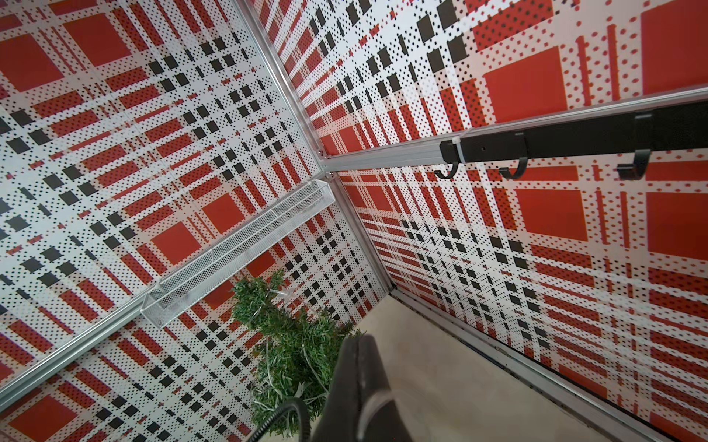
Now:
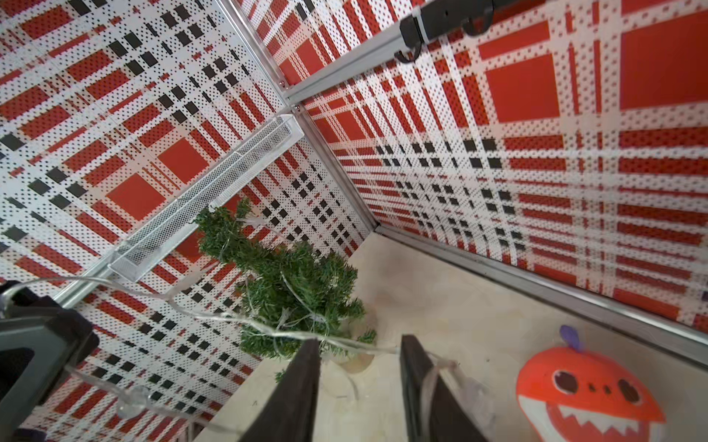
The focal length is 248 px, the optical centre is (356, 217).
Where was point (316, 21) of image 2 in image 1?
[362, 116]
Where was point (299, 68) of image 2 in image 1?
[338, 144]
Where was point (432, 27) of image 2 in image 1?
[469, 155]
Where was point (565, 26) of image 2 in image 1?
[593, 174]
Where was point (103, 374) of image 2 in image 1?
[106, 416]
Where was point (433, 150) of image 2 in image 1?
[458, 237]
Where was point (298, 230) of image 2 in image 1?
[315, 285]
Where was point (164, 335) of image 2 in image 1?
[172, 381]
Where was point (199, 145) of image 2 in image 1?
[240, 200]
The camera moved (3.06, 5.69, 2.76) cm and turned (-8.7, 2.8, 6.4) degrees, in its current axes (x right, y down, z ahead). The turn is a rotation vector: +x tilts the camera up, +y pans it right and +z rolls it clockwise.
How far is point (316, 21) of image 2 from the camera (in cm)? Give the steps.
Match in image 1: (362, 116)
Lens distortion: small, but non-square pixels can throw off triangulation
Depth ~ 41.5 cm
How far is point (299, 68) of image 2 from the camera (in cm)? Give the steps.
Match in image 1: (338, 144)
Lens distortion: small, but non-square pixels can throw off triangulation
Depth ~ 54.9 cm
